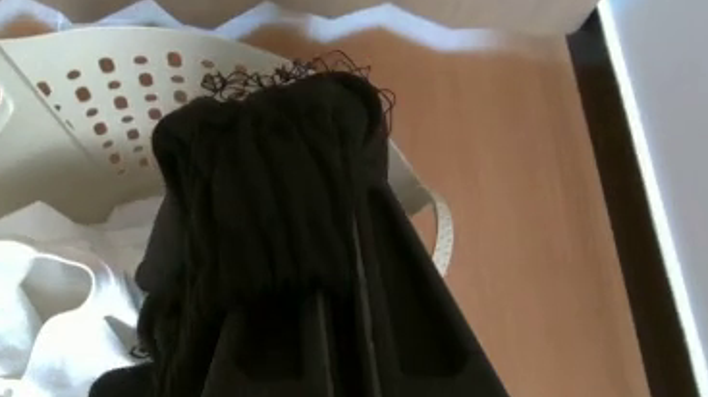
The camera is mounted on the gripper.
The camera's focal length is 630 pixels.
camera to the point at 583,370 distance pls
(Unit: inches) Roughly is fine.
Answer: I'd estimate 35 in.
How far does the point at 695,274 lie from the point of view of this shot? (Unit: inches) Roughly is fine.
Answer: The camera is 33 in from the point at 695,274.
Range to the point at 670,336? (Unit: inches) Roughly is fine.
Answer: The camera is 34 in from the point at 670,336.
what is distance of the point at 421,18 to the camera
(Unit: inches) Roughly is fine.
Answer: Approximately 41 in.
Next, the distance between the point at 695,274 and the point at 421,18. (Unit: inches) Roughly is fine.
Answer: About 21 in.
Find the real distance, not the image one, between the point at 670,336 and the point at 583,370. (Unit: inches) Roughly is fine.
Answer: roughly 5 in
